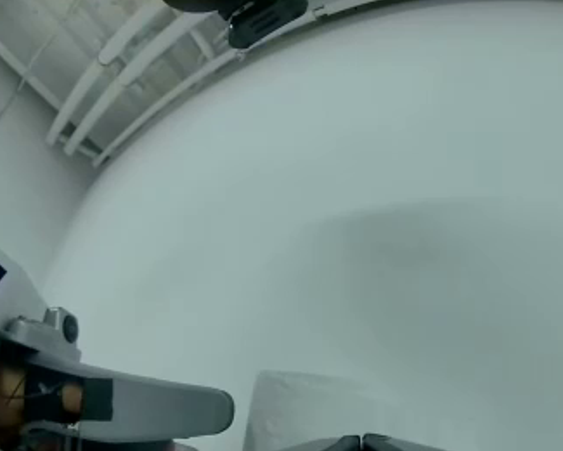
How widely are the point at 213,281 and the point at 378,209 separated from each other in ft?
0.796

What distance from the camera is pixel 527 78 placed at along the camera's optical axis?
1.016 feet

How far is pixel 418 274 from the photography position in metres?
0.213

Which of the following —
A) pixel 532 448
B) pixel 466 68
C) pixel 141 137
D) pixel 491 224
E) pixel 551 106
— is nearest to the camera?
pixel 532 448

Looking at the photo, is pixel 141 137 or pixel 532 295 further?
pixel 141 137

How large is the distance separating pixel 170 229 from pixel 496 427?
1.998 feet

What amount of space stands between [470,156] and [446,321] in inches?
8.29

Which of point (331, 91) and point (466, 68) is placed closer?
point (466, 68)

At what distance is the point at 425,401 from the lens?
5.66 inches

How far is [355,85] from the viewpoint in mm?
534

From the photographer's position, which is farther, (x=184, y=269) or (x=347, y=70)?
(x=347, y=70)

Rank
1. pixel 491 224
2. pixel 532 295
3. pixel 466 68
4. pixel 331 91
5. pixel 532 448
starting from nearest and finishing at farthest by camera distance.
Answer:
pixel 532 448 < pixel 532 295 < pixel 491 224 < pixel 466 68 < pixel 331 91

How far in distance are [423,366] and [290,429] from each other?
0.131 metres

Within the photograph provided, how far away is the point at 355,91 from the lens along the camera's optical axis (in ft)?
1.698

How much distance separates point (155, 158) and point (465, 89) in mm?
1052

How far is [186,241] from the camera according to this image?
0.493 metres

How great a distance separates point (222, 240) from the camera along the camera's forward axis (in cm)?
42.5

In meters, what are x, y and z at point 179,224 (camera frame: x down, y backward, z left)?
(-0.007, -0.555, 0.207)

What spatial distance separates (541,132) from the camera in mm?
232

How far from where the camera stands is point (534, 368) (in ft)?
0.360

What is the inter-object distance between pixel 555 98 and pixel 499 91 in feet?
0.288

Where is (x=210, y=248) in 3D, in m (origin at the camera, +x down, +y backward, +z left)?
(0.034, -0.430, 0.113)

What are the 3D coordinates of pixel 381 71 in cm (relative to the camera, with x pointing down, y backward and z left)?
(-34.3, -52.9, -19.2)
